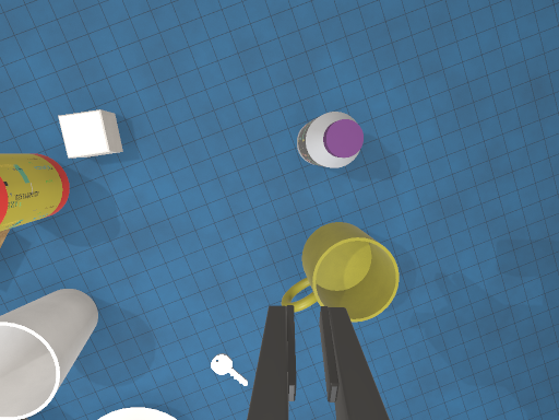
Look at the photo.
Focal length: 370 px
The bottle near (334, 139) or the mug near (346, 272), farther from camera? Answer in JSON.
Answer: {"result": "mug"}
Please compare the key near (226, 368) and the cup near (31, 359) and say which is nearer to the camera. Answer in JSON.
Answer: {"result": "cup"}
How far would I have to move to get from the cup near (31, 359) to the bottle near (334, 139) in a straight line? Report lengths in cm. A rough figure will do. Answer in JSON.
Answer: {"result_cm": 37}
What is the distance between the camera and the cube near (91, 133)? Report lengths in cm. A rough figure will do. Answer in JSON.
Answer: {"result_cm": 36}
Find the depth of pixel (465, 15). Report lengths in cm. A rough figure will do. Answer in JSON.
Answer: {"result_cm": 40}
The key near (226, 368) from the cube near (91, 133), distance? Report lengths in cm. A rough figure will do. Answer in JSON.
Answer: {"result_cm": 30}
